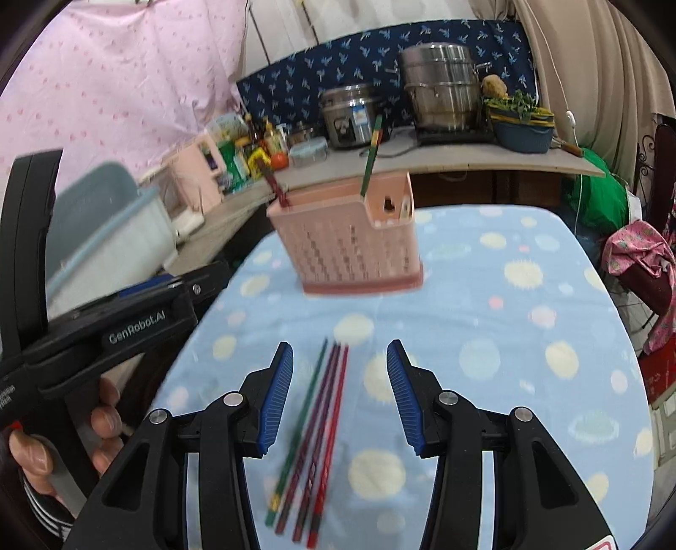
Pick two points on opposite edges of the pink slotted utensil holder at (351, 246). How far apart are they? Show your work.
Physical span ≈ 15.9 cm
Opposite edges: (337, 181), (351, 294)
Apparent span = √((351 − 337)² + (294 − 181)²) = 114 px
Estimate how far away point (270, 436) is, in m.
0.072
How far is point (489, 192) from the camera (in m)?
0.719
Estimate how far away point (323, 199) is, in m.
0.357
